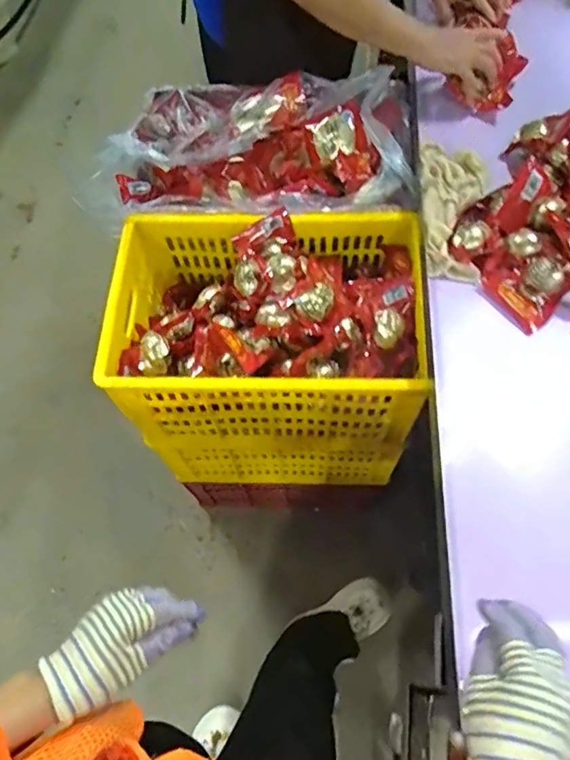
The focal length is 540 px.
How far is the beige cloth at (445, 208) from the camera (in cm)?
76.7
